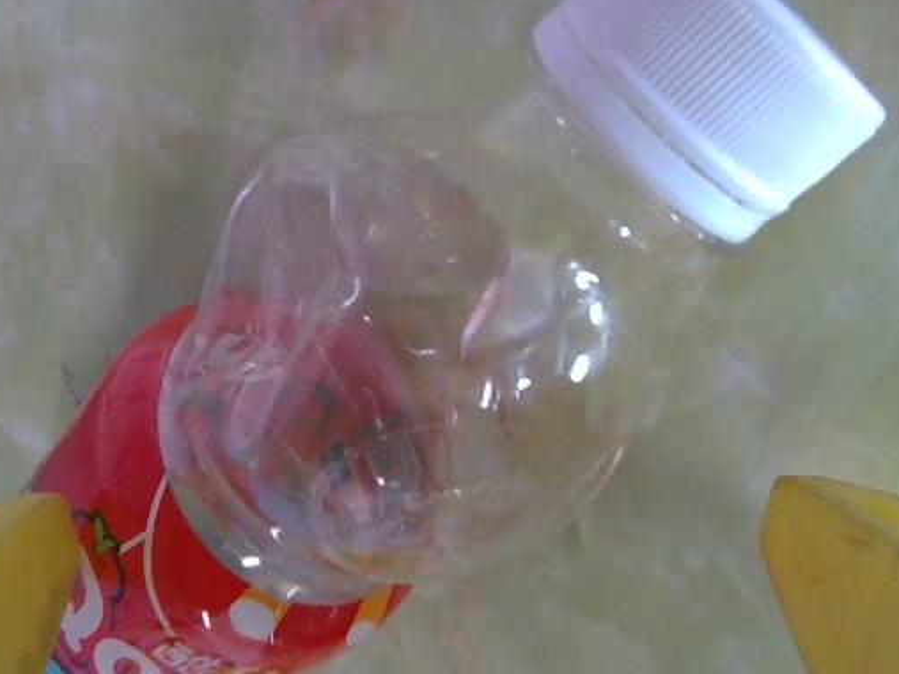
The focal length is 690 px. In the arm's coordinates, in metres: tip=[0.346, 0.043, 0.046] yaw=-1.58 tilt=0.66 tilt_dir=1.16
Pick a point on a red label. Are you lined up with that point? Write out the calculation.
Red label: pixel (158, 607)
Where the gripper would land if lowered vertically: (513, 440)
Offset right in the picture ≈ -0.037 m
Offset up in the picture ≈ -0.019 m
Picture right, in the arm's axes = (cos(yaw), sin(yaw)) = (cos(-1.58), sin(-1.58)) = (-0.009, -1.000)
Picture up, in the arm's axes = (-sin(yaw), cos(yaw)) = (1.000, -0.009)
Move = offset right · picture right + offset up · picture up = -0.037 · (-0.009, -1.000) + (-0.019) · (1.000, -0.009) = (-0.019, 0.037) m
Goal = tip + move = (0.346, 0.043) + (-0.019, 0.037) = (0.327, 0.080) m
Length of the move = √((-0.019)² + 0.037²) = 0.042 m
Lined up (within 0.02 m)? 0.042 ≥ 0.02, so no
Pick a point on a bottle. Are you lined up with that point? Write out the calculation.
Bottle: pixel (552, 284)
Where the gripper would land if lowered vertically: (513, 440)
Offset right in the picture ≈ 0.003 m
Offset up in the picture ≈ 0.025 m
Picture right, in the arm's axes = (cos(yaw), sin(yaw)) = (cos(-1.58), sin(-1.58)) = (-0.009, -1.000)
Picture up, in the arm's axes = (-sin(yaw), cos(yaw)) = (1.000, -0.009)
Move = offset right · picture right + offset up · picture up = 0.003 · (-0.009, -1.000) + 0.025 · (1.000, -0.009) = (0.025, -0.003) m
Goal = tip + move = (0.346, 0.043) + (0.025, -0.003) = (0.371, 0.040) m
Length of the move = √(0.025² + (-0.003)²) = 0.025 m
Lined up (within 0.02 m)? 0.025 ≥ 0.02, so no
